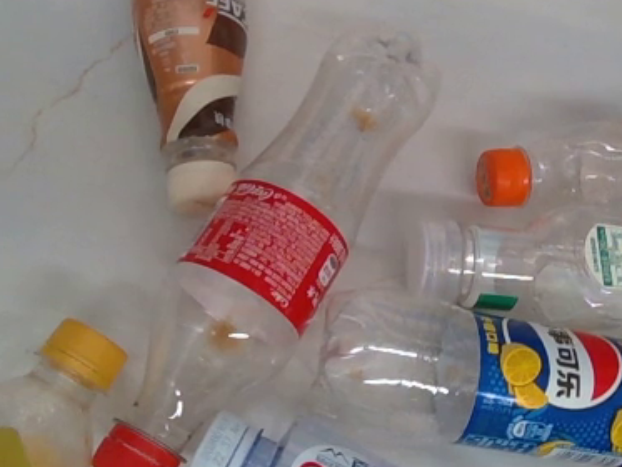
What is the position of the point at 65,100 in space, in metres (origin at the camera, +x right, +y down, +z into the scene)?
(-0.127, -0.069, 0.345)

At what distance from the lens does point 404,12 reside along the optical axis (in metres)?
0.40

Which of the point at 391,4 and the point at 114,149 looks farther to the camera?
the point at 391,4

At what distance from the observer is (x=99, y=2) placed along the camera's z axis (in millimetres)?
373

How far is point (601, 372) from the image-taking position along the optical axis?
0.27 m

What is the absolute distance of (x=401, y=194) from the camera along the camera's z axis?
35.1cm

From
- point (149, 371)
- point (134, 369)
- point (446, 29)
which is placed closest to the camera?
point (149, 371)

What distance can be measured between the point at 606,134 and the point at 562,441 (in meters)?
0.15

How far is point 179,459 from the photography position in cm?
25.0

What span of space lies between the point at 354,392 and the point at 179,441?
0.07m

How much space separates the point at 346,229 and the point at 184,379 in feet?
0.30

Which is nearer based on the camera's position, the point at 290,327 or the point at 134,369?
the point at 290,327

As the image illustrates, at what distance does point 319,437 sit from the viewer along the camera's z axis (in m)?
0.25

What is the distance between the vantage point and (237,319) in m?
0.26

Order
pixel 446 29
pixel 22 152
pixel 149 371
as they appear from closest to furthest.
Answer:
pixel 149 371 < pixel 22 152 < pixel 446 29

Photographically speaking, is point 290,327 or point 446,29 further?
point 446,29

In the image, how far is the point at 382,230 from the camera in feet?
1.12

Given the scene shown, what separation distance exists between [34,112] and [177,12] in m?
0.09

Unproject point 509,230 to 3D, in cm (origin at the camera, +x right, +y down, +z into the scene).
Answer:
(9.5, -0.1, 30.8)

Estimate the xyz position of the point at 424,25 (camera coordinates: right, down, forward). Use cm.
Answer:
(7.1, -12.9, 40.2)

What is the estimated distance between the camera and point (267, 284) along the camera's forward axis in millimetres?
259

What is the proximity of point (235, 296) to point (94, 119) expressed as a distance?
0.14m

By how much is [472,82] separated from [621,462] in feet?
0.74
